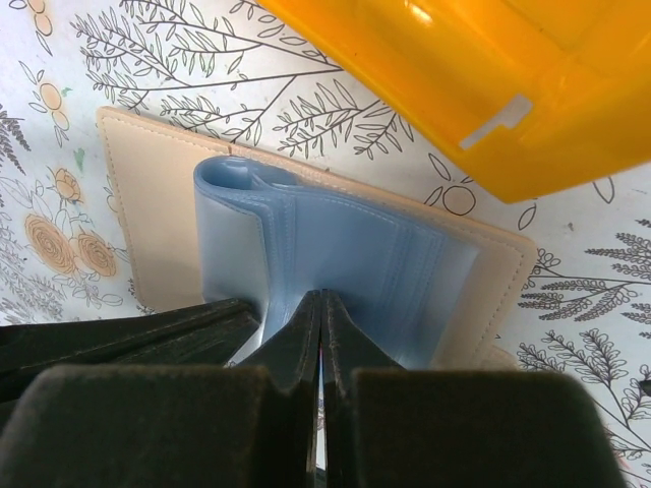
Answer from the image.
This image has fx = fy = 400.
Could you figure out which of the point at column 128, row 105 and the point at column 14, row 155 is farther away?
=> the point at column 14, row 155
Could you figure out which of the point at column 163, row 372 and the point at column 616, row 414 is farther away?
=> the point at column 616, row 414
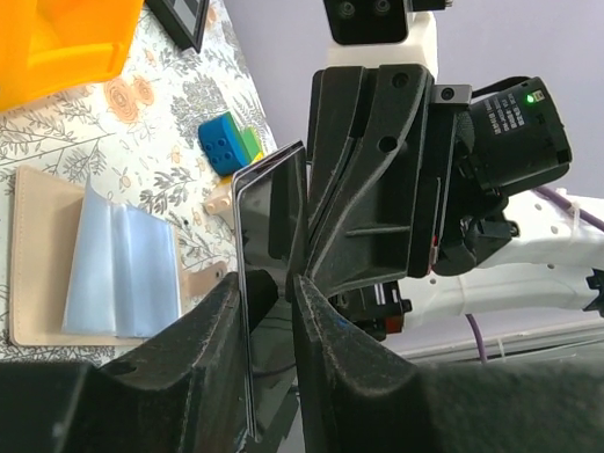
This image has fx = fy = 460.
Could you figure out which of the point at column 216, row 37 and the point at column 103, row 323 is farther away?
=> the point at column 216, row 37
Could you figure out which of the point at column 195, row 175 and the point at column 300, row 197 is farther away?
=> the point at column 195, row 175
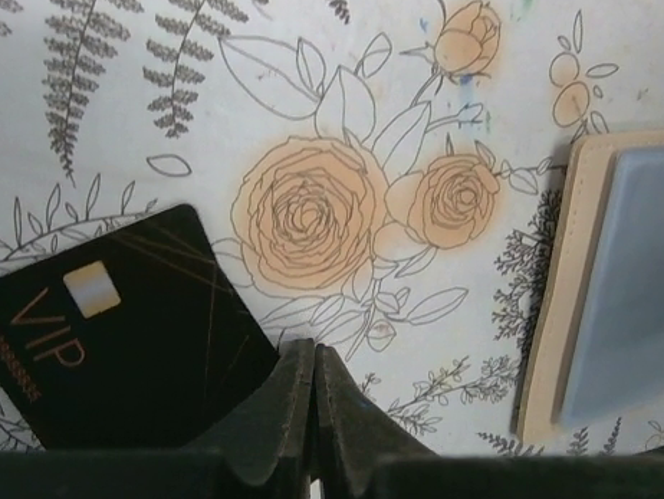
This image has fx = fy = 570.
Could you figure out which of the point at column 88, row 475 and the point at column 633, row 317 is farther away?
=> the point at column 633, row 317
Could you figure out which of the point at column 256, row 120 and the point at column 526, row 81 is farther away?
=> the point at column 526, row 81
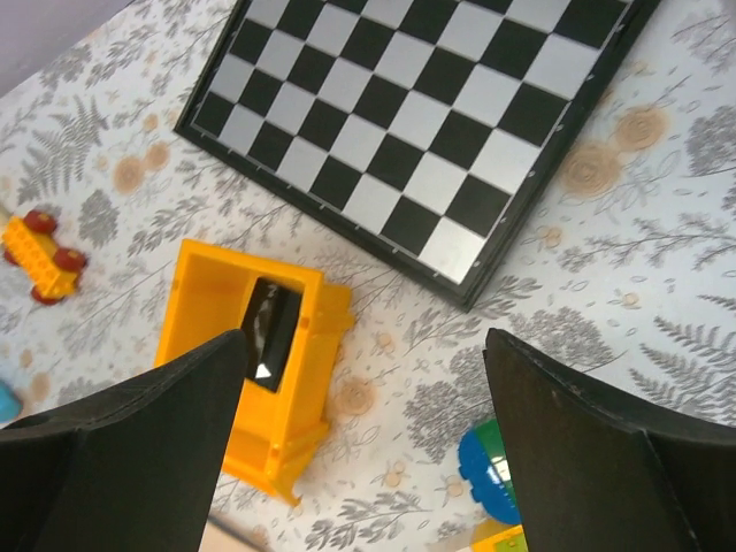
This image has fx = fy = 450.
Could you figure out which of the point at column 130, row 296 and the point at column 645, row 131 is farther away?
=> the point at column 130, row 296
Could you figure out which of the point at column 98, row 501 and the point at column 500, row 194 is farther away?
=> the point at column 500, row 194
